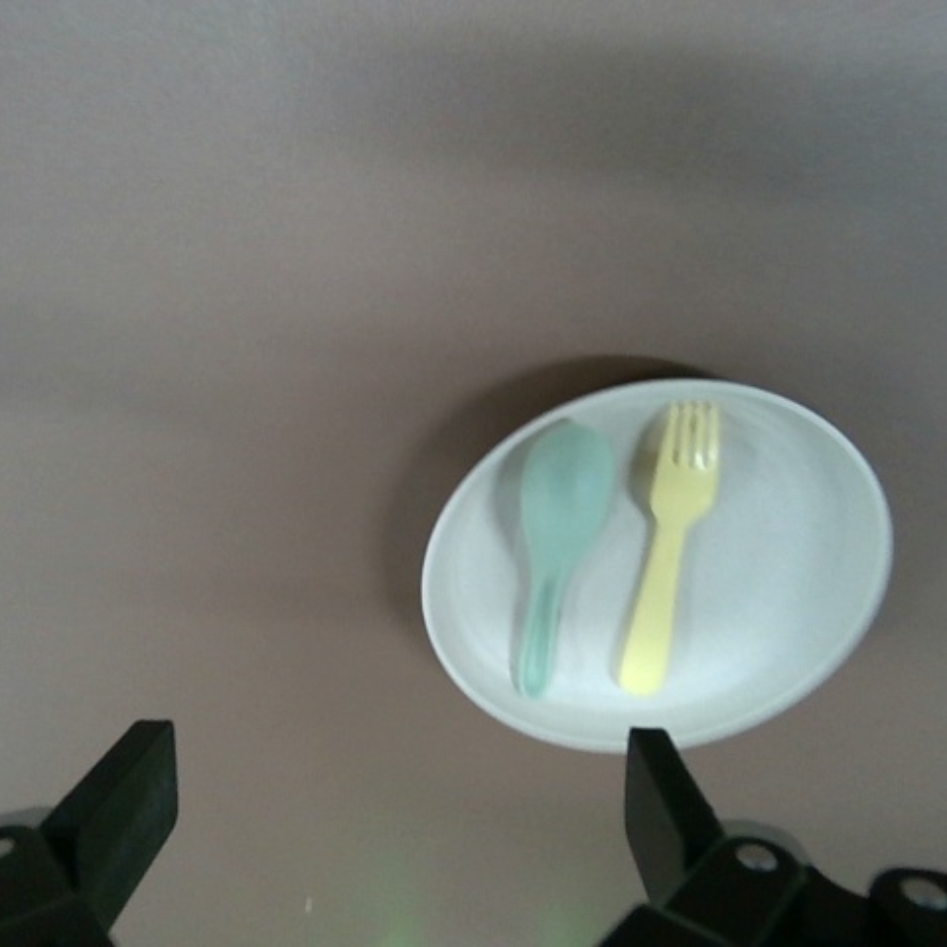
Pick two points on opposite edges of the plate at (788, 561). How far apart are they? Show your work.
True size ≈ 19.9 cm
Opposite edges: (423, 587), (890, 543)
Size in pixels = √((890 - 423)² + (587 - 543)²) = 469 px
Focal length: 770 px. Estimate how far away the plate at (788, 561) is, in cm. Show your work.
Depth = focal length × true size / size in pixels = 770 × 19.9 / 469 = 32.7 cm
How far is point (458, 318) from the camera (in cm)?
29.2
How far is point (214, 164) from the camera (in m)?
0.264
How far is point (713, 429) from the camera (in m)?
0.309
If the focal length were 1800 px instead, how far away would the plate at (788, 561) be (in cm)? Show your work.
Depth = focal length × true size / size in pixels = 1800 × 19.9 / 469 = 76.4 cm
